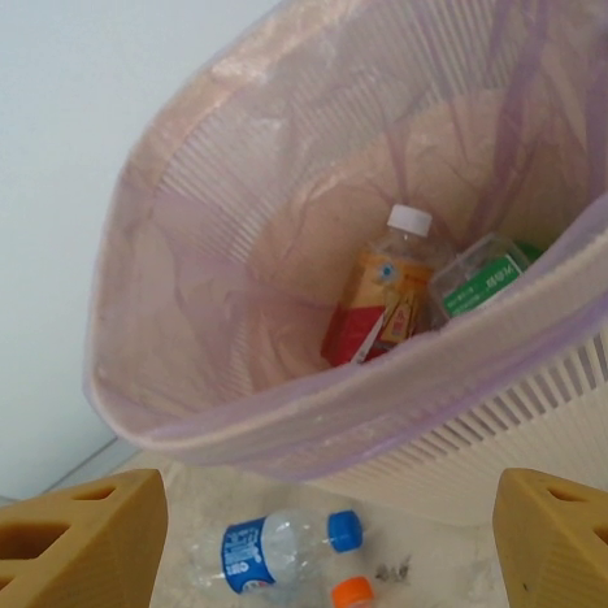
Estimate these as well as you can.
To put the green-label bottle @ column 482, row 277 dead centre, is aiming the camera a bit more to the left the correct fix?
no

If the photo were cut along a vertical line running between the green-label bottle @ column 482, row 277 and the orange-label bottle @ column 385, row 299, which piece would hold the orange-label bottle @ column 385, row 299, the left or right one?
left

